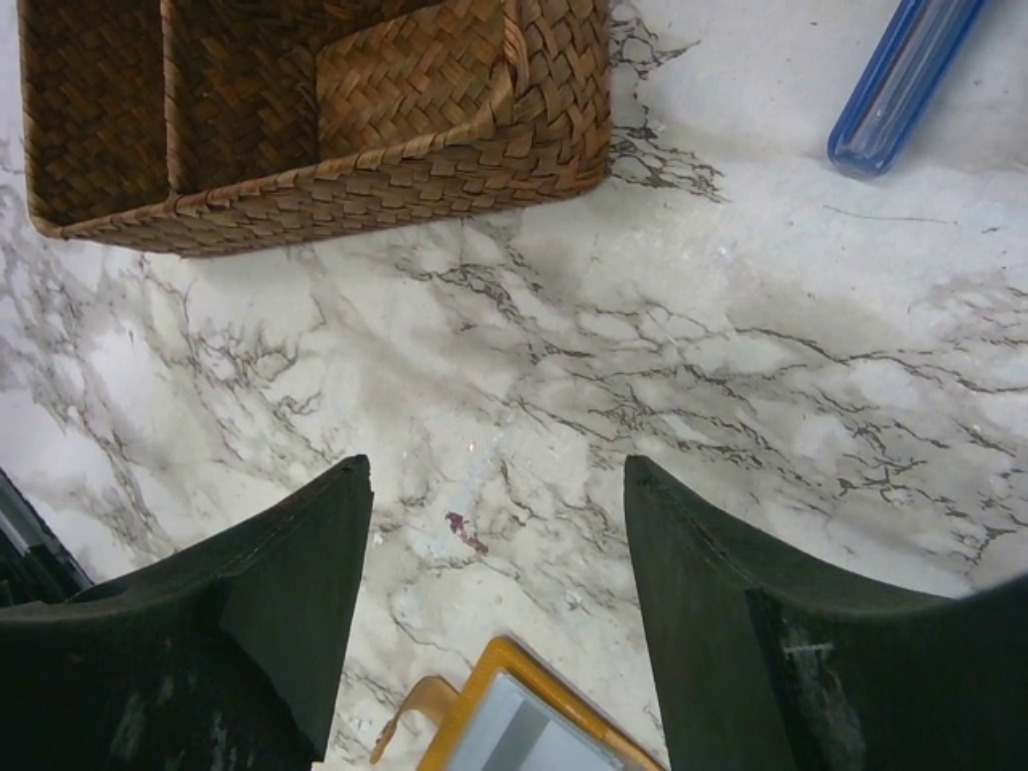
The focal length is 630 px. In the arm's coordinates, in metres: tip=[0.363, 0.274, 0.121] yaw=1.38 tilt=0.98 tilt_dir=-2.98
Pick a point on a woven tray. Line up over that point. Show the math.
Woven tray: at (198, 127)
Going straight down, the gripper lands at: (631, 444)
Error right in the image ≈ -0.154 m
Error up in the image ≈ 0.130 m
Image right, in the arm's axes = (cos(yaw), sin(yaw)) = (cos(1.38), sin(1.38)) = (0.190, 0.982)
Image up, in the arm's axes = (-sin(yaw), cos(yaw)) = (-0.982, 0.190)
Move = error right × image right + error up × image up = -0.154 × (0.190, 0.982) + 0.130 × (-0.982, 0.190) = (-0.157, -0.127) m
Target = tip + move = (0.363, 0.274) + (-0.157, -0.127) = (0.206, 0.147) m
Distance to move = √((-0.157)² + (-0.127)²) = 0.202 m
Lined up before moving (within 0.02 m)? 0.202 ≥ 0.02, so no
